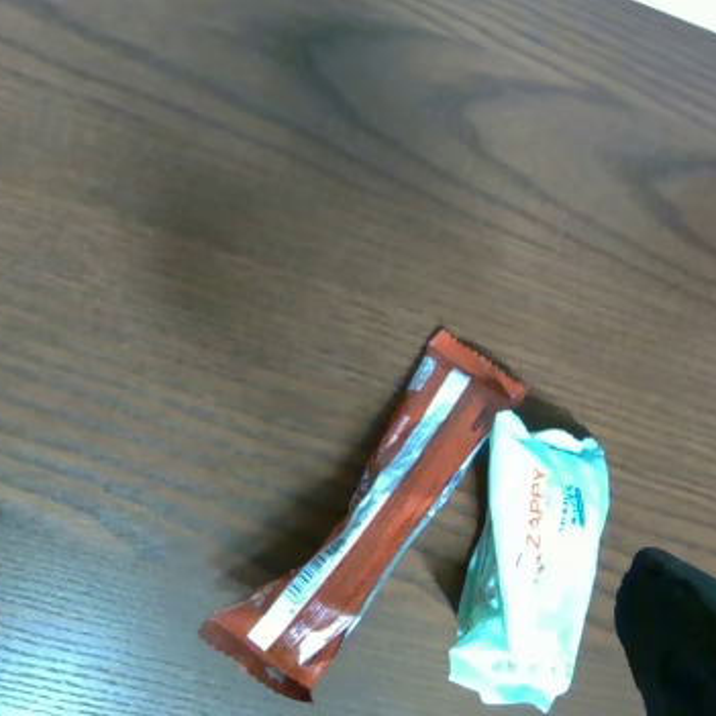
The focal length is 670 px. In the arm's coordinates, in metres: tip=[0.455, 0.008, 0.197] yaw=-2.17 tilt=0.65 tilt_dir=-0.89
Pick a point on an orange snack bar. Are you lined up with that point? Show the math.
Orange snack bar: at (280, 633)
Spot straight below the gripper: (200, 501)
Offset right in the image ≈ 0.030 m
Offset up in the image ≈ -0.047 m
Image right, in the arm's axes = (cos(yaw), sin(yaw)) = (cos(-2.17), sin(-2.17)) = (-0.564, -0.826)
Image up, in the arm's axes = (-sin(yaw), cos(yaw)) = (0.826, -0.564)
Move = offset right · image right + offset up · image up = 0.030 · (-0.564, -0.826) + (-0.047) · (0.826, -0.564) = (-0.056, 0.002) m
Goal = tip + move = (0.455, 0.008) + (-0.056, 0.002) = (0.399, 0.010) m
Distance to move = √((-0.056)² + 0.002²) = 0.056 m
Lined up (within 0.02 m)? 0.056 ≥ 0.02, so no
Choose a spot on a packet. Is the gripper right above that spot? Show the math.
Packet: at (529, 582)
Spot straight below the gripper: (200, 501)
Offset right in the image ≈ 0.129 m
Offset up in the image ≈ -0.029 m
Image right, in the arm's axes = (cos(yaw), sin(yaw)) = (cos(-2.17), sin(-2.17)) = (-0.564, -0.826)
Image up, in the arm's axes = (-sin(yaw), cos(yaw)) = (0.826, -0.564)
Move = offset right · image right + offset up · image up = 0.129 · (-0.564, -0.826) + (-0.029) · (0.826, -0.564) = (-0.097, -0.090) m
Goal = tip + move = (0.455, 0.008) + (-0.097, -0.090) = (0.358, -0.082) m
Distance to move = √((-0.097)² + (-0.090)²) = 0.132 m
Lined up (within 0.02 m)? 0.132 ≥ 0.02, so no
